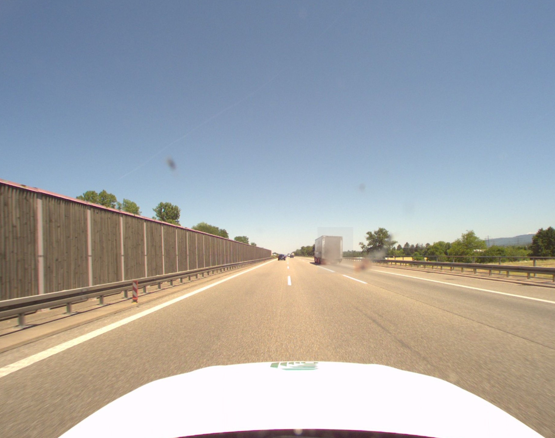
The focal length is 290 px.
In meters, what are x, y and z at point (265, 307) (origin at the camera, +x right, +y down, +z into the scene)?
(-0.31, 2.49, 8.18)

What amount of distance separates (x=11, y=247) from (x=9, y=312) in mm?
2633

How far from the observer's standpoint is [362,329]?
18.4 feet

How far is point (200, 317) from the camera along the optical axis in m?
7.10

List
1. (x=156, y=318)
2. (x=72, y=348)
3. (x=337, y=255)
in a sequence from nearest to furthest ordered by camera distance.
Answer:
1. (x=72, y=348)
2. (x=156, y=318)
3. (x=337, y=255)

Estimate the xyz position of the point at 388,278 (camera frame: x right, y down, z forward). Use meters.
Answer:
(6.49, 3.41, 16.59)

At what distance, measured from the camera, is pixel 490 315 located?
6.42m

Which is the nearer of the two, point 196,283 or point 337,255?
point 196,283

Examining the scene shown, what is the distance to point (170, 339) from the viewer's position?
207 inches

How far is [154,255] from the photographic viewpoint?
15164mm

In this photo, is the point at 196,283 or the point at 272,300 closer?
the point at 272,300

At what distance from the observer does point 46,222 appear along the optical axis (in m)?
8.69

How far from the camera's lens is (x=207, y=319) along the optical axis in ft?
22.5

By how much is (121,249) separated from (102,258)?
1289mm

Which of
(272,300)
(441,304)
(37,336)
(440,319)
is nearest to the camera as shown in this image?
(37,336)

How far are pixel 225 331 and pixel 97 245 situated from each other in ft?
24.4

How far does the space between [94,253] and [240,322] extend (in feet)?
23.4

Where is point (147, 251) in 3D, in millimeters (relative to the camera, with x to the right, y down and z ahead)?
(-6244, 1592, 14466)

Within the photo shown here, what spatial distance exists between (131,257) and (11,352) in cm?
865

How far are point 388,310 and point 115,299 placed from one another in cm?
872

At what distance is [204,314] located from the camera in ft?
24.6

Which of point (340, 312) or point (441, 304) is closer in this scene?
point (340, 312)

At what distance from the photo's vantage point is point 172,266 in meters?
17.3
